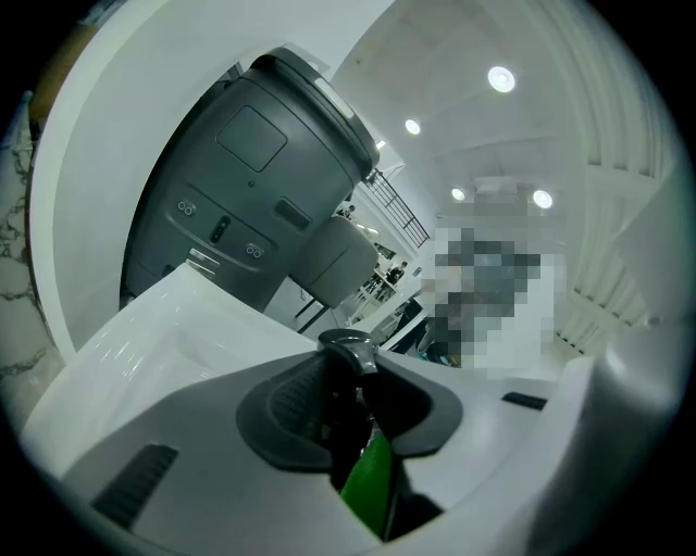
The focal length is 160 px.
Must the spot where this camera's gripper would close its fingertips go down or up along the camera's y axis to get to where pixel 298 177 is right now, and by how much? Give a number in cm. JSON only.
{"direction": "up", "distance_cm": 31.8}

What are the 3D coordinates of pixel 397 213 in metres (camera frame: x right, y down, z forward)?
(1.878, -2.150, 5.569)

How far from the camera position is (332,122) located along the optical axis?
0.349m

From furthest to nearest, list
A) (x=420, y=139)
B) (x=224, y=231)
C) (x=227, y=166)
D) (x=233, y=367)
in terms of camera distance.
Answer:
(x=420, y=139) > (x=224, y=231) > (x=227, y=166) > (x=233, y=367)

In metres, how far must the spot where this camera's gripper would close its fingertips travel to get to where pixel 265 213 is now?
0.445

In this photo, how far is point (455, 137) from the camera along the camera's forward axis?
3.002m

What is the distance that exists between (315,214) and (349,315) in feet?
6.165

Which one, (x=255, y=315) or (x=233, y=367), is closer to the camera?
(x=233, y=367)

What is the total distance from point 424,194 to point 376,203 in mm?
1874

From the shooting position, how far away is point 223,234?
0.394 meters

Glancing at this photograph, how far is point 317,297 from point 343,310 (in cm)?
138.4

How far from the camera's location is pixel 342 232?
71.5cm

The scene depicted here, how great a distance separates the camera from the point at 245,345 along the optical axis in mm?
263

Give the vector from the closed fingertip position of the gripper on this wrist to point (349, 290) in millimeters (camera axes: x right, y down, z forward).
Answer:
(14, 40, 742)

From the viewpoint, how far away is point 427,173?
4850mm

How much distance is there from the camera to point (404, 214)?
219.88 inches

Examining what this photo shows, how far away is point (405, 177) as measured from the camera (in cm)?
510.6

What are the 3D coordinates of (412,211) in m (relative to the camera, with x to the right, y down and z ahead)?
(2.476, -2.274, 5.572)

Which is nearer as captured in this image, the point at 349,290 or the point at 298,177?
the point at 298,177

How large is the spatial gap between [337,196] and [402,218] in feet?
19.105

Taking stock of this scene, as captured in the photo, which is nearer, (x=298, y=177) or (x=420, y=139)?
(x=298, y=177)

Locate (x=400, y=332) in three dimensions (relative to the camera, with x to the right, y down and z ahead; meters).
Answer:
(0.128, 0.139, 0.355)

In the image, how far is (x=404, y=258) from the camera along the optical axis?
6.303 meters

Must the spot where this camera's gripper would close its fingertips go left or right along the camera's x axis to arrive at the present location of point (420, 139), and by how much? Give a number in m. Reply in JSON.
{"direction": "right", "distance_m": 2.213}

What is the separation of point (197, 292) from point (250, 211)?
0.837ft

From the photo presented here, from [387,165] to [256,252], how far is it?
6.079m

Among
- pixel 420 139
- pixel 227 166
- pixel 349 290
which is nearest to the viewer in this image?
pixel 227 166
